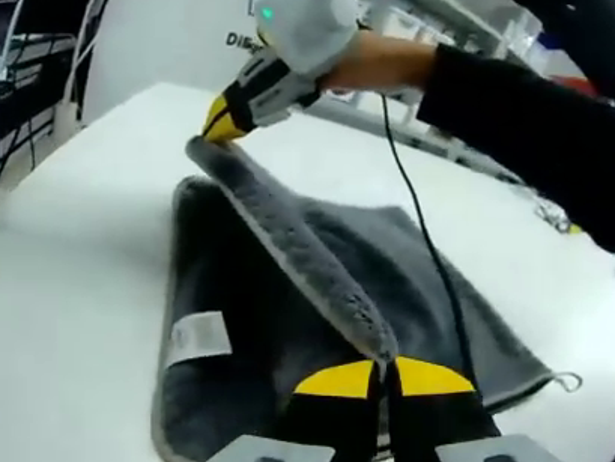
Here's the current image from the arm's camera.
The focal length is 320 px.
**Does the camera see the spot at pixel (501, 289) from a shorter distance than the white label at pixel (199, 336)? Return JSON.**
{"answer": false}

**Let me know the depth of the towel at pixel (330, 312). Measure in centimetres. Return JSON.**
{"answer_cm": 14.9}

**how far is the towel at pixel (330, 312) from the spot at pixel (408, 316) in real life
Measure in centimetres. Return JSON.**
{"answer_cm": 14.8}

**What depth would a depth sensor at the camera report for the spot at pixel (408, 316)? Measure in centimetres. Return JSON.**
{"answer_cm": 26.9}

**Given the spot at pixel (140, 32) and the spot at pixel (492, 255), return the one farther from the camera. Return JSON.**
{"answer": "spot at pixel (140, 32)"}

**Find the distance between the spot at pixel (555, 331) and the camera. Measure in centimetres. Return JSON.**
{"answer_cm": 33.6}

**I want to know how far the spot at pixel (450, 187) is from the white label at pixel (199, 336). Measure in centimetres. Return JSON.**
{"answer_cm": 86.2}

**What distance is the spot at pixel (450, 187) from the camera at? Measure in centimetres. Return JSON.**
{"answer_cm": 86.6}

